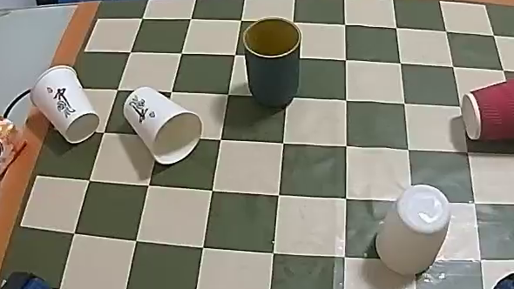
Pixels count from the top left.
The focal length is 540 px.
Ranked by vertical place in the image, with rank 1 nearest the top edge, which of the plain white cup at <412, 234> or the dark green cup at <272, 42> has the lower-numbered rank?
Answer:
the dark green cup
If the plain white cup at <412, 234> is dragged toward the dark green cup at <272, 42>, which side of the plain white cup at <412, 234> leads, right or left?
Answer:
left
If a waterline drawn on the image rose steadily from its bottom edge, which of the plain white cup at <412, 234> or the dark green cup at <272, 42> would it reach first?
Answer:
the plain white cup
To tow the plain white cup at <412, 234> toward the nearer side edge of the picture, do you pull it right?
Answer:
yes
